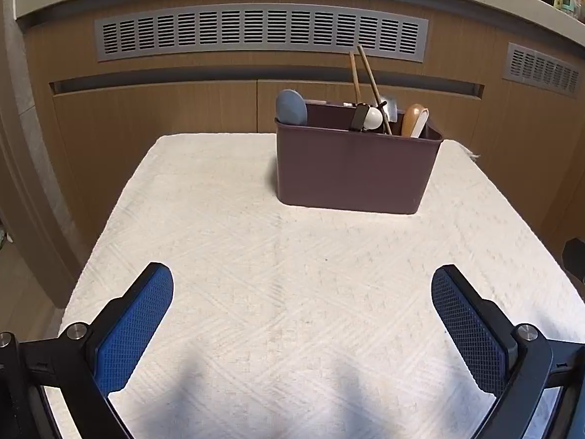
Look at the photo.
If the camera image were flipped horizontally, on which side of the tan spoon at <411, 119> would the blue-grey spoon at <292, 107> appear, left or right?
Right.
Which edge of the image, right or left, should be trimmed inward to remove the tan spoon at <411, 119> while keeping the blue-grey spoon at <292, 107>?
Right.
